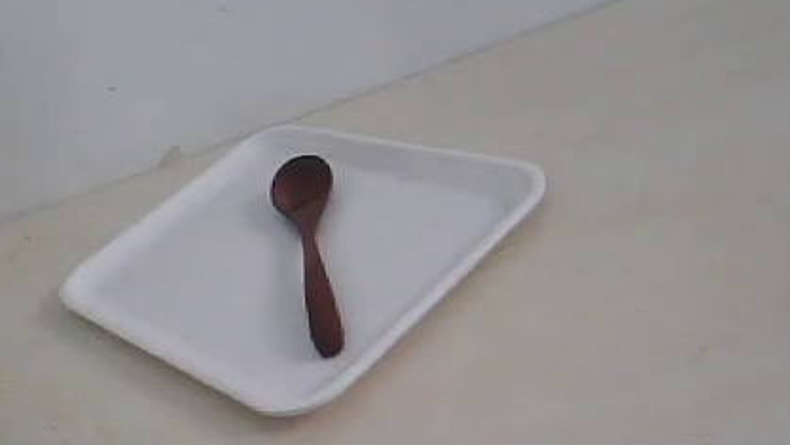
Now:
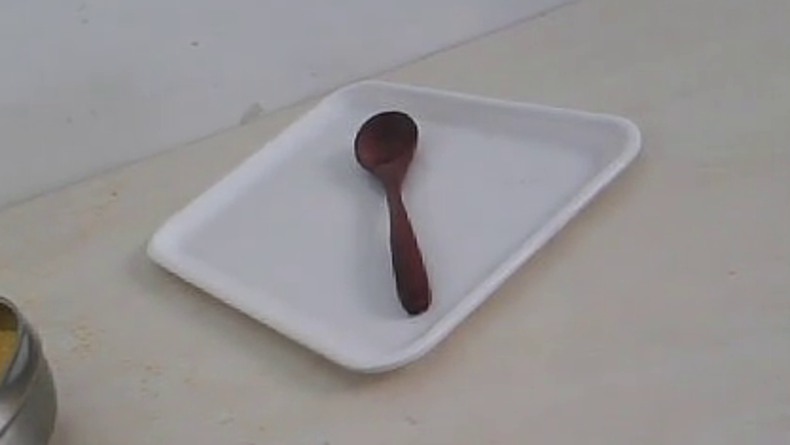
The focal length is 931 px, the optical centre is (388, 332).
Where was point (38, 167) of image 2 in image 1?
out of view
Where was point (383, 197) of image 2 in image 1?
[298, 241]
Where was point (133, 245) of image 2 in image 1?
[45, 290]
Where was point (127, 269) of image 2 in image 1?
[38, 315]
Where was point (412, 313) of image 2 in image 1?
[325, 356]
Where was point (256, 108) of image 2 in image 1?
[174, 152]
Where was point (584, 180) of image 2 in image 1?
[492, 225]
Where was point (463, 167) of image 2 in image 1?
[377, 211]
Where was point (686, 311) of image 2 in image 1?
[588, 351]
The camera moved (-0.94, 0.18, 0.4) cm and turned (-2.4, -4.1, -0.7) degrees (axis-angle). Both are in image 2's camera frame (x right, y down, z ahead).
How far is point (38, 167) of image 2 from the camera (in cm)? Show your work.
Same point in image 1: out of view, so can't triangulate
Depth ≈ 72.5 cm
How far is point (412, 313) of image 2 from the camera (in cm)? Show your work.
Same point in image 1: (325, 356)
Lens distortion: small
With the camera's turn undone = (325, 356) rotated by (2.4, 4.1, 0.7) degrees = (392, 317)
Shift in x = 392 - 412 = -20 px
Pixels from centre = 392 - 388 = 4 px
Depth = (focal length * move right - pixels from centre * move ahead) / shift = (931 * (-0.94) - 4 * 0.4) / (-20) = (-875.14 - 1.6) / (-20) = -876.74 / (-20) = 43.8 cm
